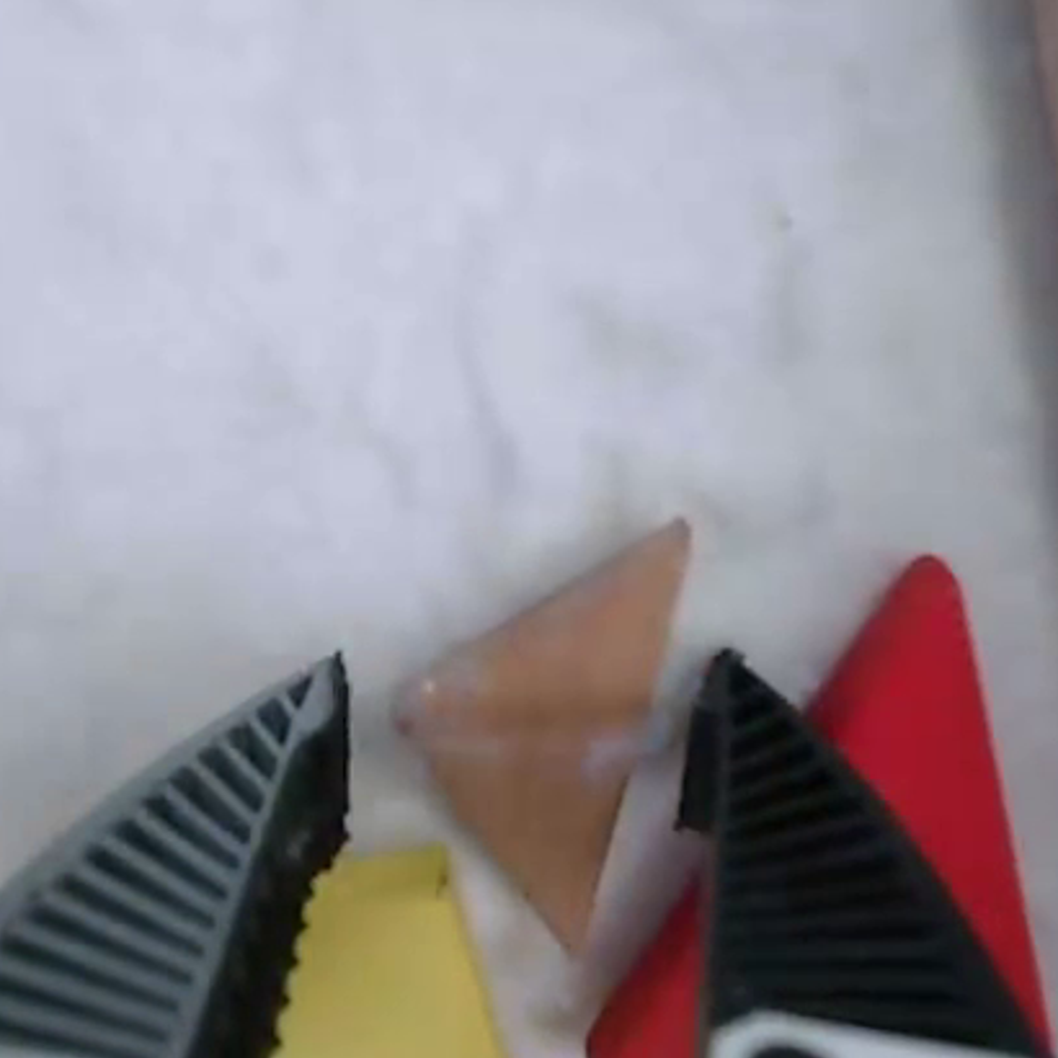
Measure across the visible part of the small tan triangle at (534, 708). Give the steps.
Physical size ≈ 2.2 cm
Edges: (424, 676), (627, 735)
Size in the image = √((627 − 424)² + (735 − 676)²) = 211 px
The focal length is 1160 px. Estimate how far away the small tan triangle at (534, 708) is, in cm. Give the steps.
Depth = focal length × physical size / size in the image = 1160 × 2.2 / 211 = 12.1 cm
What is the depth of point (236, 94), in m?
0.108
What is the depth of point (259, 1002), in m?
0.093
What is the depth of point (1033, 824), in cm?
12.5
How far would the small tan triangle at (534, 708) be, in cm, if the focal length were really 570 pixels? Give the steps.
Depth = focal length × physical size / size in the image = 570 × 2.2 / 211 = 5.9 cm
